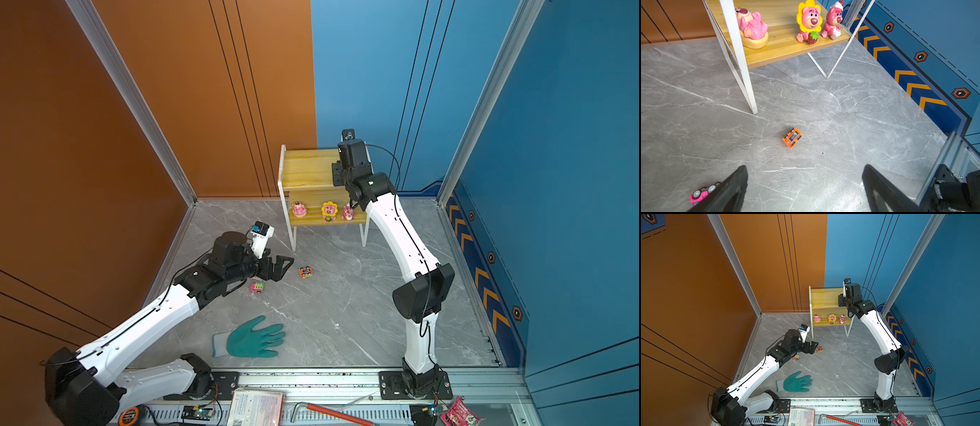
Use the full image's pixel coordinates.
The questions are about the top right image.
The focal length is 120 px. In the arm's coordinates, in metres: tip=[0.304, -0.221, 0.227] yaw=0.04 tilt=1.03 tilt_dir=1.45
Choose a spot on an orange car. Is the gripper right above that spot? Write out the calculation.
Orange car: pixel (792, 137)
Spot straight below the gripper: (780, 178)
Error right in the image: about 0.017 m
Error up in the image: about 0.080 m
Image right, in the arm's axes = (cos(yaw), sin(yaw)) = (cos(0.04), sin(0.04)) = (0.999, 0.040)
Image up, in the arm's axes = (-sin(yaw), cos(yaw)) = (-0.040, 0.999)
Move = error right * image right + error up * image up = 0.017 * (0.999, 0.040) + 0.080 * (-0.040, 0.999) = (0.014, 0.081) m
Goal = tip + move = (0.304, -0.221) + (0.014, 0.081) = (0.318, -0.140) m
Length of the move = sqrt(0.014^2 + 0.081^2) = 0.082 m
Lined up (within 0.02 m)? 0.082 >= 0.02, so no
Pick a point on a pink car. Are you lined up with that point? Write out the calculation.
Pink car: pixel (698, 195)
Spot straight below the gripper: (780, 178)
Error right in the image: about -0.139 m
Error up in the image: about -0.023 m
Image right, in the arm's axes = (cos(yaw), sin(yaw)) = (cos(0.04), sin(0.04)) = (0.999, 0.040)
Image up, in the arm's axes = (-sin(yaw), cos(yaw)) = (-0.040, 0.999)
Move = error right * image right + error up * image up = -0.139 * (0.999, 0.040) + (-0.023) * (-0.040, 0.999) = (-0.138, -0.029) m
Goal = tip + move = (0.304, -0.221) + (-0.138, -0.029) = (0.166, -0.250) m
Length of the move = sqrt((-0.138)^2 + (-0.029)^2) = 0.141 m
Lined up (within 0.02 m)? 0.141 >= 0.02, so no
